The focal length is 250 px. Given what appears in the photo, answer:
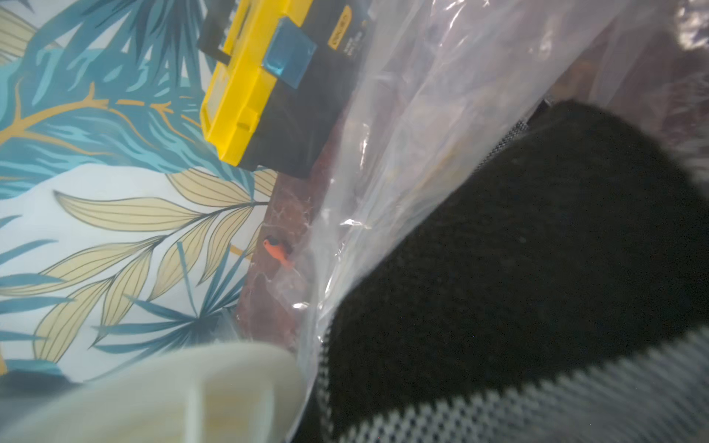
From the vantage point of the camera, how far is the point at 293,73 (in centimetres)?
36.2

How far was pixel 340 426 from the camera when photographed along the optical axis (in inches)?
1.71

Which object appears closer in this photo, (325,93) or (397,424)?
(397,424)

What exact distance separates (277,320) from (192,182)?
33.1 centimetres

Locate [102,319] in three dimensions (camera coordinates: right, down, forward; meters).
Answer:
(-0.492, 0.190, 0.497)

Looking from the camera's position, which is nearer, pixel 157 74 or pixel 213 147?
pixel 157 74

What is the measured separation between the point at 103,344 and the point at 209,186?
1.192 feet

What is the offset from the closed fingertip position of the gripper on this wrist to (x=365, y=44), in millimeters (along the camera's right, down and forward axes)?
(27, -310, 304)

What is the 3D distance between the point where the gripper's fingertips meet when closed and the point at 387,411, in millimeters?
59

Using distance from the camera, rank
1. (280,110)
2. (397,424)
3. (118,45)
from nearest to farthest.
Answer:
(397,424)
(280,110)
(118,45)

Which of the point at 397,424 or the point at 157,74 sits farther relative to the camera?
the point at 157,74

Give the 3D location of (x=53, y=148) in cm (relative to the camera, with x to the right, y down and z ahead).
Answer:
(-47.8, -10.5, 40.3)

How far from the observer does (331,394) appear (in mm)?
45

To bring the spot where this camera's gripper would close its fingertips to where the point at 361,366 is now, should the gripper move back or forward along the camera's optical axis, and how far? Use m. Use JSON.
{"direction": "back", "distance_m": 0.050}

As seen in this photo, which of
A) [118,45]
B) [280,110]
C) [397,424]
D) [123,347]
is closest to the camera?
[397,424]

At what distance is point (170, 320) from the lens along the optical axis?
0.579 m

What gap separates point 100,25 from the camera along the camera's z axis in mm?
405

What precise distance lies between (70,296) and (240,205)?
0.336 m

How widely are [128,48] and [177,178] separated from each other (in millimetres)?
217

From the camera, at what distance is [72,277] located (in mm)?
454

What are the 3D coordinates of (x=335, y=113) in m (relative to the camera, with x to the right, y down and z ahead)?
(-0.022, -0.173, 0.445)

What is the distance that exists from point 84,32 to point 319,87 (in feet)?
1.262

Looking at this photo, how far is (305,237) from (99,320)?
1.470 ft

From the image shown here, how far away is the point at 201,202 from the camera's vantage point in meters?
0.559

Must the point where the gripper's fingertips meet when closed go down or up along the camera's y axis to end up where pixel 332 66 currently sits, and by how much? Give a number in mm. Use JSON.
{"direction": "up", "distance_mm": 273}

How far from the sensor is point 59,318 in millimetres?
456

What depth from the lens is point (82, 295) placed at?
1.537 feet
